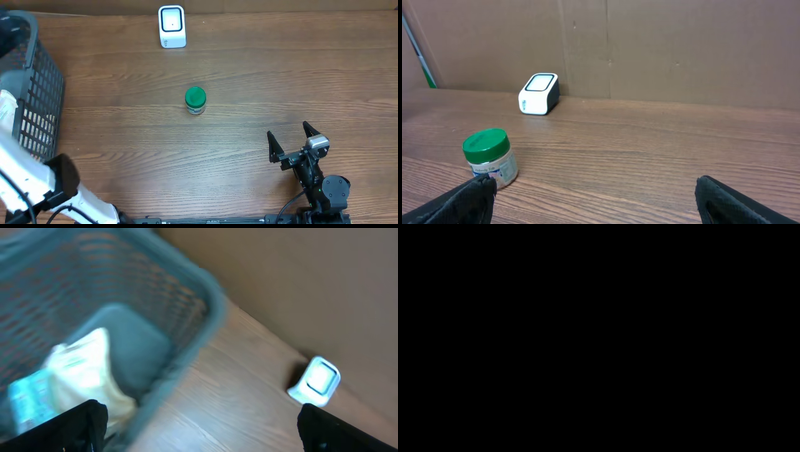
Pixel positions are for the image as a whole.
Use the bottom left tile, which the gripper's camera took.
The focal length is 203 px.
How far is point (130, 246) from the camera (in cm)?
34.7
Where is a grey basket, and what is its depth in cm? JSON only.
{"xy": [186, 321], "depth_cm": 42.3}
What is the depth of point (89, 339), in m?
0.456
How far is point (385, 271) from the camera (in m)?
0.386
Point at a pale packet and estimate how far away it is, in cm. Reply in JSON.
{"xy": [84, 374], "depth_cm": 42.6}
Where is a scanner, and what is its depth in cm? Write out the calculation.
Pixel: (315, 380)
Edges: (301, 403), (333, 364)
Apparent size = √((333 − 301)² + (403 − 364)²) = 50 px
Real size ≈ 14.1 cm
Distance = focal length × real size ÷ apparent size = 203 × 14.1 ÷ 50 = 57.2 cm
